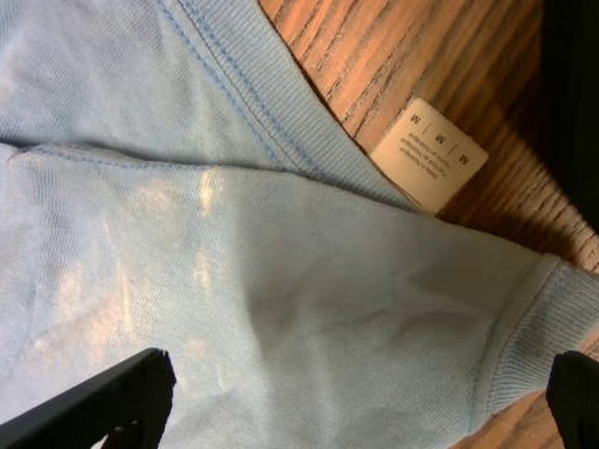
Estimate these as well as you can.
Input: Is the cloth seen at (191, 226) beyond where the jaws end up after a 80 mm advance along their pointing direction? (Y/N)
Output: N.
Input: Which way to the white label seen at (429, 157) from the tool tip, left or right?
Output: Right.
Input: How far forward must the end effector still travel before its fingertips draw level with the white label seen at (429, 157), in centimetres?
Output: 4.0 cm.
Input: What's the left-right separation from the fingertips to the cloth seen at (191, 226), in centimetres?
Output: 5.6 cm to the left.
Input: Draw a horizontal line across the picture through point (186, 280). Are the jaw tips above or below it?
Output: Below.
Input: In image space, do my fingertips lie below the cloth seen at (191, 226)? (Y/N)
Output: Y.
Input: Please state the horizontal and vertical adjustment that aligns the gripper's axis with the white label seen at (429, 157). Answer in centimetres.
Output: 1.9 cm to the right and 4.0 cm up.
